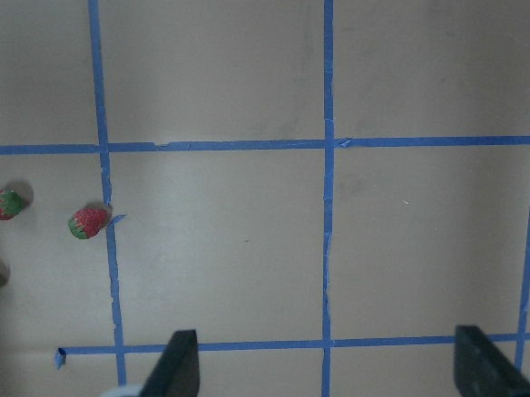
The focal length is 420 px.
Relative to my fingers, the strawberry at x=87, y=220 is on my left.
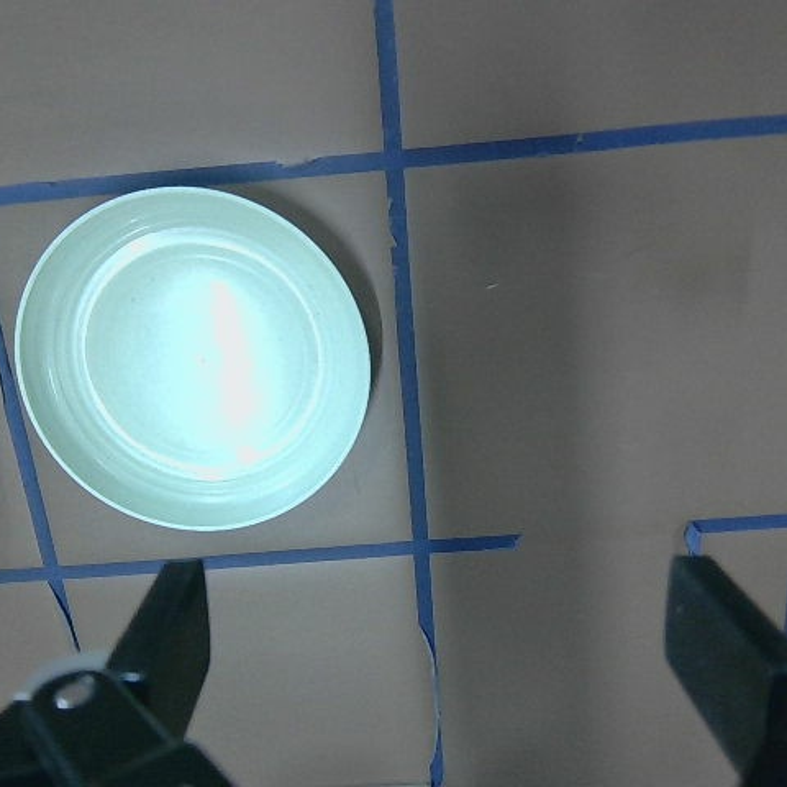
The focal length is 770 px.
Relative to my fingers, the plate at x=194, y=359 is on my left.
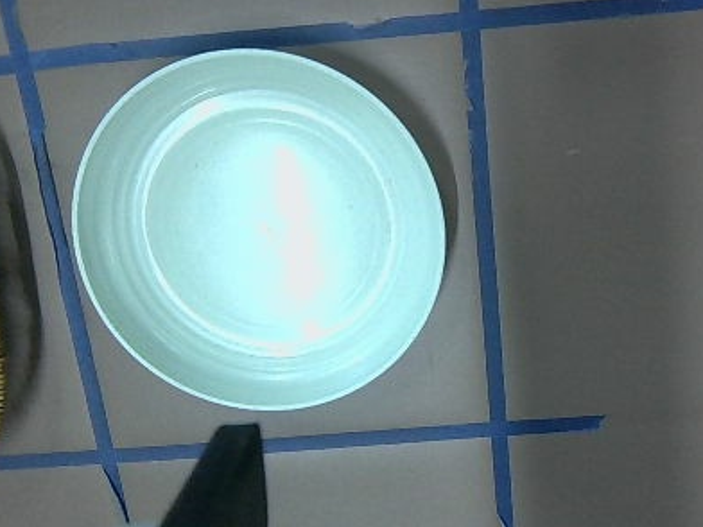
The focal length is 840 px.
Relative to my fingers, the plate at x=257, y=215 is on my left.
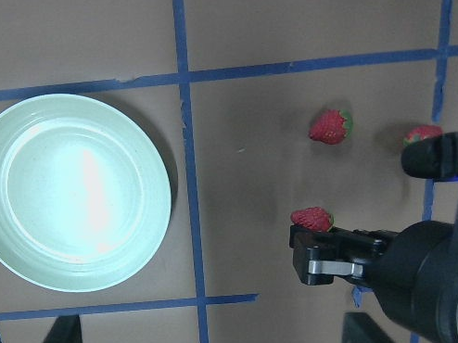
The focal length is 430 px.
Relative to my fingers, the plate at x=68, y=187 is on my left.
